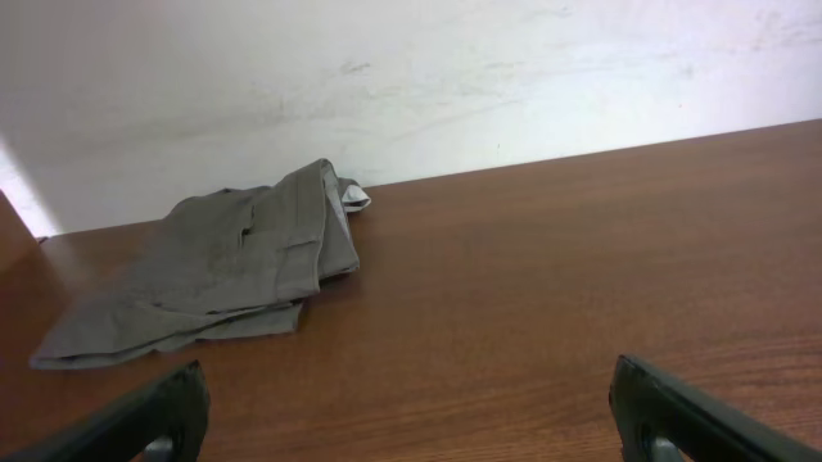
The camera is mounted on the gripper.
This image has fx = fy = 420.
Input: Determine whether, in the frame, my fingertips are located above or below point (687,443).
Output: above
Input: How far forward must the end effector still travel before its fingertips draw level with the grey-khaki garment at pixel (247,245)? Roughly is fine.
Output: about 32 centimetres
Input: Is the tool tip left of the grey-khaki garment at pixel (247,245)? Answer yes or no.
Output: no
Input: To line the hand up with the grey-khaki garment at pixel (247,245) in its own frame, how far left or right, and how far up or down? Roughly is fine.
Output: left 17 centimetres, down 13 centimetres
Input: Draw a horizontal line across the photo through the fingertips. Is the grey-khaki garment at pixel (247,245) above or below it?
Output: above
